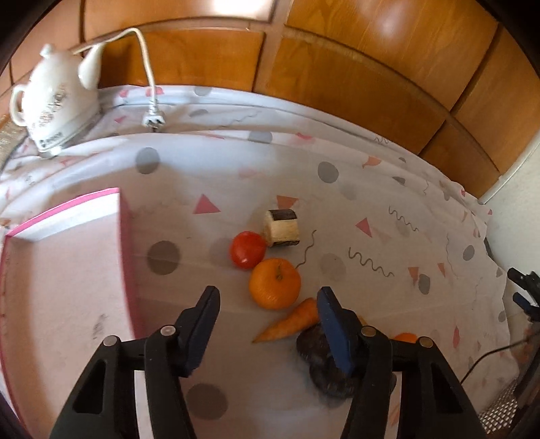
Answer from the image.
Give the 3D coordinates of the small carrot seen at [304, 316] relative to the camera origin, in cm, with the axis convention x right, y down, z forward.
2.8, 6.2, 15.0

